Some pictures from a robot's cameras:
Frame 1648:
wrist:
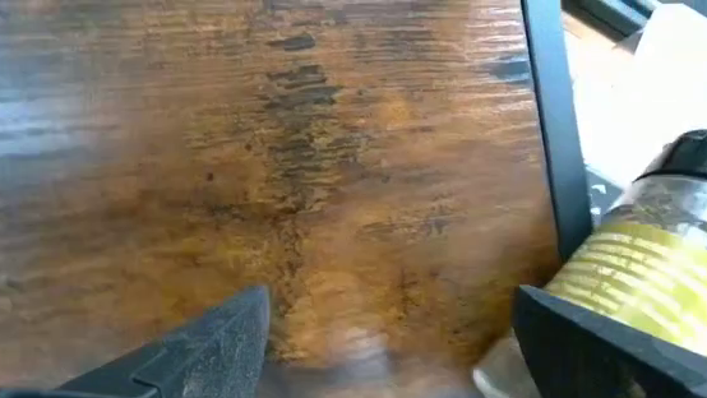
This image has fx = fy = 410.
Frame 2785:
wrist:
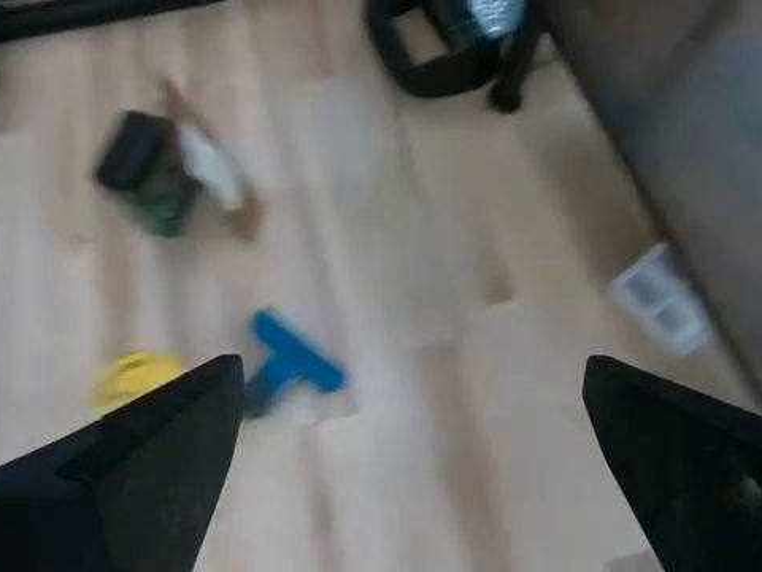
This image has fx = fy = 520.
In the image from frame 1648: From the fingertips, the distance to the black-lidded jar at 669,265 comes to 8.8 cm.
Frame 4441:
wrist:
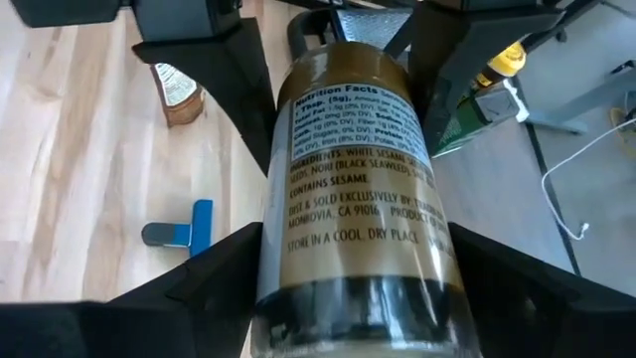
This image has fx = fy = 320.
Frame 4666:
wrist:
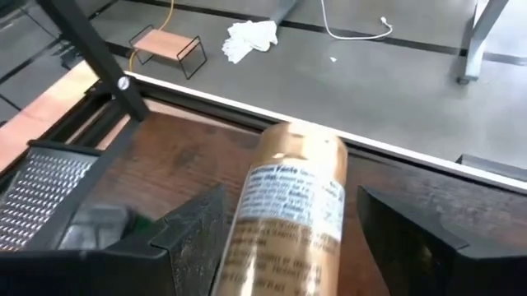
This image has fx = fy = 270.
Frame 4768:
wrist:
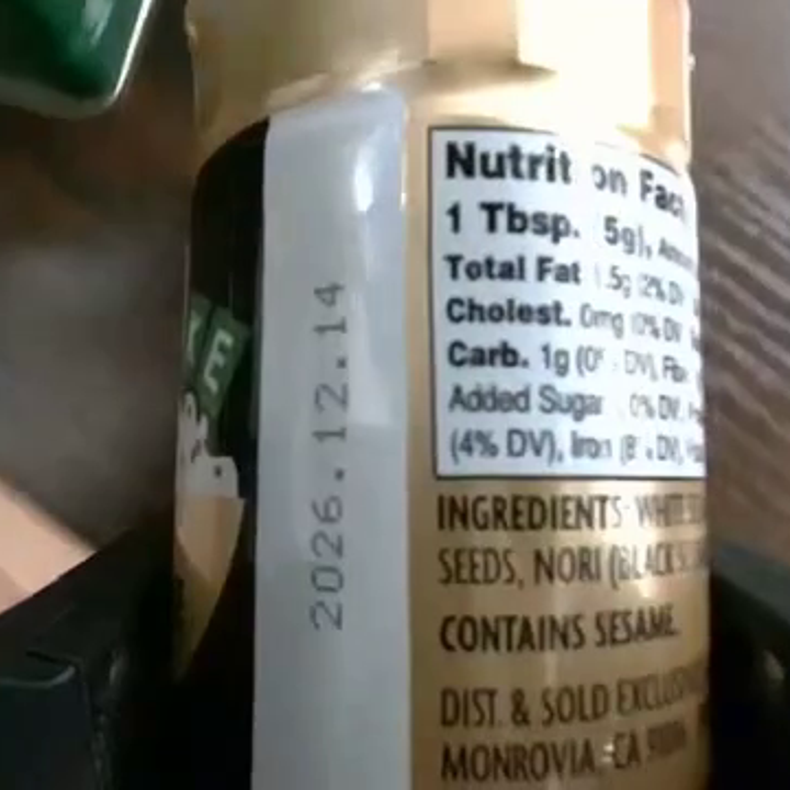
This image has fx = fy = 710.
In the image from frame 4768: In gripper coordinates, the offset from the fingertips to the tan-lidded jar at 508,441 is 0.4 cm to the right, 3.0 cm up and 3.8 cm back.
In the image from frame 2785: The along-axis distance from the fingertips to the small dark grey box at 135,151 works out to 24.4 cm.
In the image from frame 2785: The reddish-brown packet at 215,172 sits 26.2 cm from the gripper's fingertips.
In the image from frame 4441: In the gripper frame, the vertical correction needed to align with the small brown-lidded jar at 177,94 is 2.1 cm up.
